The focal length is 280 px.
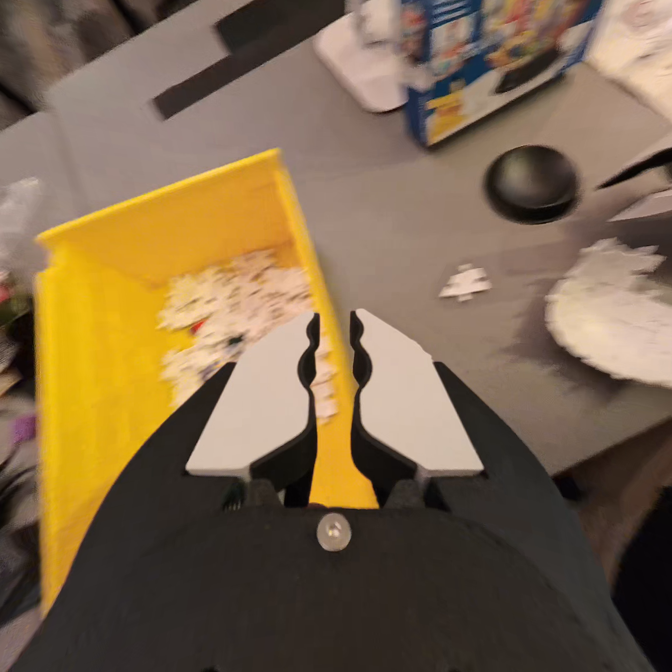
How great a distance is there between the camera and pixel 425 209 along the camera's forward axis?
0.302 metres

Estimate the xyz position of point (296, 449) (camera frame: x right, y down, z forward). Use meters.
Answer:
(-0.010, 0.028, 0.069)

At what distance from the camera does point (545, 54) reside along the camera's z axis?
10.87 inches

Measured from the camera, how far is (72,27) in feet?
5.171

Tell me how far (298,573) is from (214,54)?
58.4 cm

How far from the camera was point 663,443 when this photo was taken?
250 mm

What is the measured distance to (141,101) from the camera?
1.307 feet

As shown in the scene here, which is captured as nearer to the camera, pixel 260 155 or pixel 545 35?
pixel 260 155

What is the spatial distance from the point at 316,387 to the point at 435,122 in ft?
0.952

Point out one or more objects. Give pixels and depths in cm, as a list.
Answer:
- yellow bin (109, 291): 27.5 cm

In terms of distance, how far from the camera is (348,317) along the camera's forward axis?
0.288 metres

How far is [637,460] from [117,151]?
693 mm

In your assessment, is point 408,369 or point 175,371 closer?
point 408,369

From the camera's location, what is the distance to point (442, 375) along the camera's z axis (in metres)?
0.088

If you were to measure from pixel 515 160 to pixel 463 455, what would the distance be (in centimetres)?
33.7

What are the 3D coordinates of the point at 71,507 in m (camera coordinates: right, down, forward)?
(-0.181, 0.118, 0.194)

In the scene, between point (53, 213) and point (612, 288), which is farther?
point (53, 213)

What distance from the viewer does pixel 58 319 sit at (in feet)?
0.732
